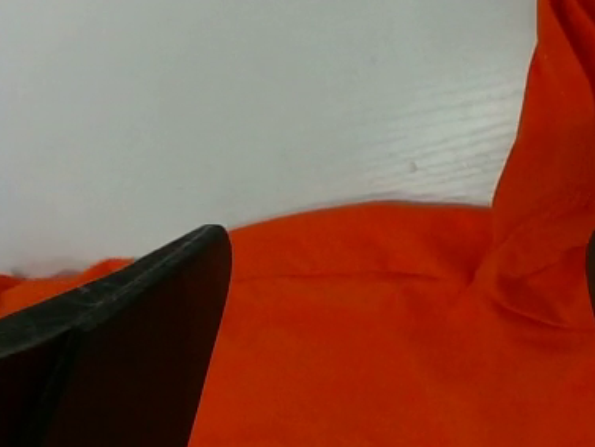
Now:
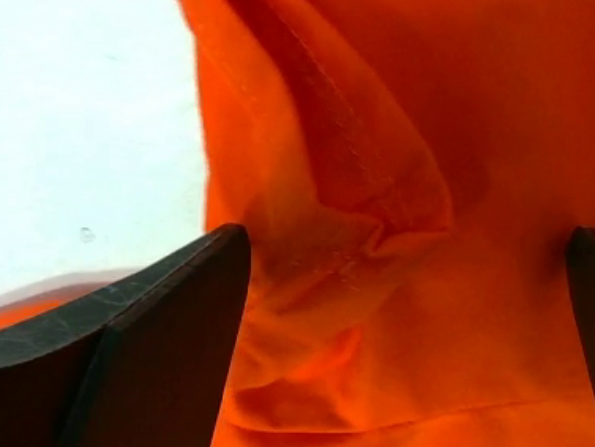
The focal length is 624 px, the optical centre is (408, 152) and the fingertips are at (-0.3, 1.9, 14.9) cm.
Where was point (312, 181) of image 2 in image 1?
out of view
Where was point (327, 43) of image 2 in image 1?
out of view
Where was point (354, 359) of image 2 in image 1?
[578, 271]
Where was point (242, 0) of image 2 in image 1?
[576, 41]
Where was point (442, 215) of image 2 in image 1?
out of view
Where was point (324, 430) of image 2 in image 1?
[542, 319]
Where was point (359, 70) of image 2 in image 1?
out of view
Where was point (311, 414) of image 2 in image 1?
[536, 305]
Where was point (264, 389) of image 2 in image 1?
[514, 278]
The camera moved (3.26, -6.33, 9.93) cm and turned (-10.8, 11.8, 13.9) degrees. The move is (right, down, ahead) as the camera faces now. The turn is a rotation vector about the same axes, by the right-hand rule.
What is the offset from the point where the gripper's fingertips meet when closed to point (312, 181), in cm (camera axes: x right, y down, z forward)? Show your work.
Match in image 1: out of view, so can't triangulate
Estimated depth ≈ 13.7 cm
Right of the camera = (x - centre x) * depth / focal length = (312 - 408) * 13.7 / 624 = -2.1 cm
Down from the camera = (y - centre y) * depth / focal length = (181 - 152) * 13.7 / 624 = 0.6 cm
Offset = (right, down, depth) - fingertips = (-2.1, 0.6, 13.7) - (-0.3, 1.9, 14.9) = (-1.8, -1.3, -1.2) cm
Between the fingers? maybe
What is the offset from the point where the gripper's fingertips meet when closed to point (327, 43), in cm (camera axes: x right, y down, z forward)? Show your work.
Match in image 1: out of view, so can't triangulate
Estimated depth ≈ 13.5 cm
Right of the camera = (x - centre x) * depth / focal length = (327 - 408) * 13.5 / 624 = -1.8 cm
Down from the camera = (y - centre y) * depth / focal length = (43 - 152) * 13.5 / 624 = -2.4 cm
Offset = (right, down, depth) - fingertips = (-1.8, -2.4, 13.5) - (-0.3, 1.9, 14.9) = (-1.5, -4.3, -1.4) cm
Between the fingers? no
